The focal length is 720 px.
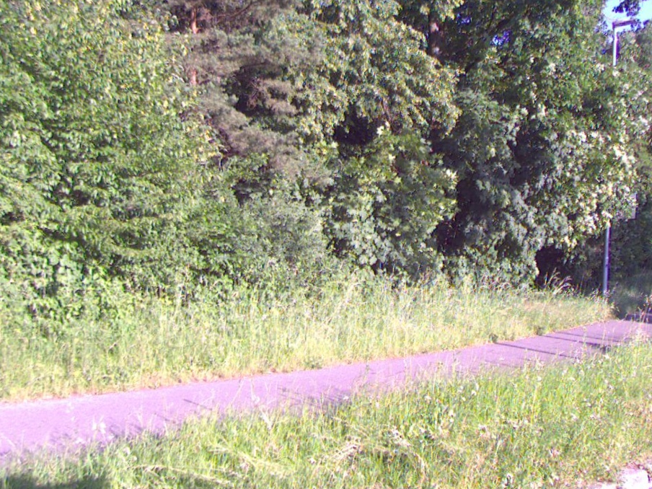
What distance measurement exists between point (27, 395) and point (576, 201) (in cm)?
1591

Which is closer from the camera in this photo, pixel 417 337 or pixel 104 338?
pixel 104 338

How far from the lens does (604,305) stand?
19.1m

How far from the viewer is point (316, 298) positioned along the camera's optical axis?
39.6 ft

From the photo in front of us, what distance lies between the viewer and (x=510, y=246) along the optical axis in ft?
62.4

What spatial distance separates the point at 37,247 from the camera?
881 cm

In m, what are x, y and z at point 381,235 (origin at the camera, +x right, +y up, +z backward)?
(1.17, 0.17, -15.15)

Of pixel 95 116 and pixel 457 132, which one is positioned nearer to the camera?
pixel 95 116

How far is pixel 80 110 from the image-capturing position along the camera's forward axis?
9.45m

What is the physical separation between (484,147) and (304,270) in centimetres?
664

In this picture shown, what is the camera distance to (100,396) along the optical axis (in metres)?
6.96

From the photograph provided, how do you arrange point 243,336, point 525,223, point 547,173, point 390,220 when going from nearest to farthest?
point 243,336, point 390,220, point 547,173, point 525,223

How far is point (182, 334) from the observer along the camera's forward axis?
366 inches

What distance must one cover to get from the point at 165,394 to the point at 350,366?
2.91m

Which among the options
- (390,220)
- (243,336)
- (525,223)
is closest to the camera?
(243,336)

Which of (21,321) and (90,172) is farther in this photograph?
(90,172)

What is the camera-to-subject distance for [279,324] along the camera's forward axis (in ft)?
32.8

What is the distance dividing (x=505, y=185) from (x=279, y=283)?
7205 mm

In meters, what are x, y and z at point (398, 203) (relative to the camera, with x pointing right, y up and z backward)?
(1.53, 0.83, -15.21)

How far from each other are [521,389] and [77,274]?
5544 mm

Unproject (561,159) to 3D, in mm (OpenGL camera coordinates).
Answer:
(5444, 1887, -16784)

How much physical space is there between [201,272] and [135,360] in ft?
9.01

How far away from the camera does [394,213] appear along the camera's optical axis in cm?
1501
